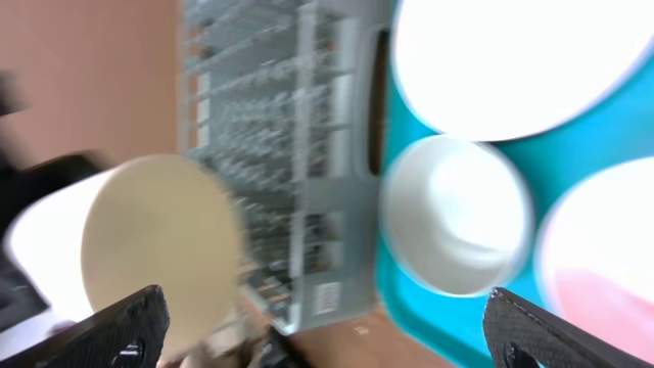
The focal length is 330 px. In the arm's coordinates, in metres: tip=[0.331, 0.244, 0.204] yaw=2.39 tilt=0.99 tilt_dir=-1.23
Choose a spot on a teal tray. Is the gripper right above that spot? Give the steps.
Teal tray: pixel (605, 138)
Going straight down, the gripper lands at: (546, 239)
Offset right in the image: about 0.013 m
Offset up in the image: about 0.060 m
Image right, in the arm's axes = (cos(yaw), sin(yaw)) = (cos(2.39), sin(2.39)) = (-0.731, 0.683)
Image up, in the arm's axes = (-sin(yaw), cos(yaw)) = (-0.683, -0.731)
Move = offset right * image right + offset up * image up = 0.013 * (-0.731, 0.683) + 0.060 * (-0.683, -0.731) = (-0.050, -0.035) m
Goal = tip + move = (0.331, 0.244) + (-0.050, -0.035) = (0.281, 0.209) m
Length of the move = sqrt((-0.050)^2 + (-0.035)^2) = 0.061 m
Lined up (within 0.02 m)? 0.061 >= 0.02, so no
